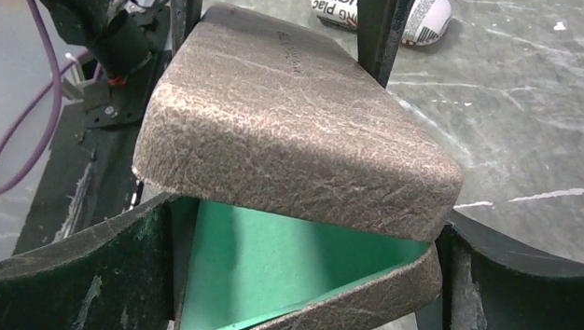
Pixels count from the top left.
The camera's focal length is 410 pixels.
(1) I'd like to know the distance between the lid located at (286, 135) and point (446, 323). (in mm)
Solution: ~62 mm
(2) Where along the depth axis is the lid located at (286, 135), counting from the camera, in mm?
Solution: ~71 mm
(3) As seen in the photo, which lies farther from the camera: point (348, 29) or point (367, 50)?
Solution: point (348, 29)
